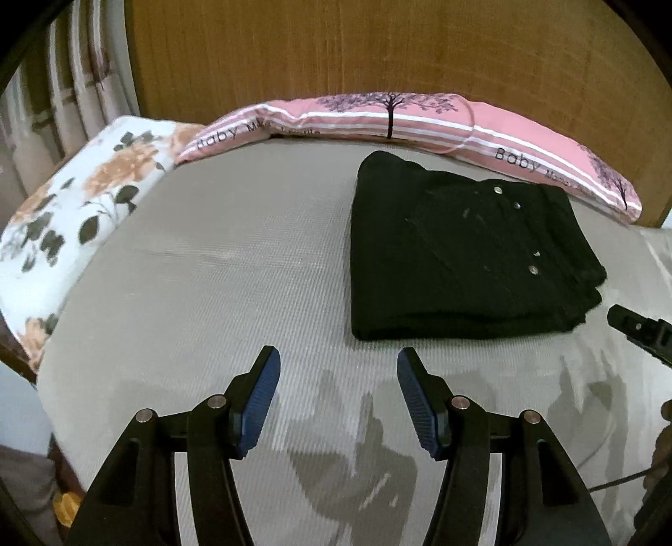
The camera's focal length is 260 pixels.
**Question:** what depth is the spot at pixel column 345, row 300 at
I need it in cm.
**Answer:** 22.5

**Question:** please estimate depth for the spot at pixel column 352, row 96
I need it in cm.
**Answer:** 38.7

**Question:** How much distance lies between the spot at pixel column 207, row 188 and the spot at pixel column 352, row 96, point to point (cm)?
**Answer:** 30.6

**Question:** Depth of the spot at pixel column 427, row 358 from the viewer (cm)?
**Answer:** 19.0

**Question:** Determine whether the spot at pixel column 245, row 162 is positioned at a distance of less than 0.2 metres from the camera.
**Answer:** no

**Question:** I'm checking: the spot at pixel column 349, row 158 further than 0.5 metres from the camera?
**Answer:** no

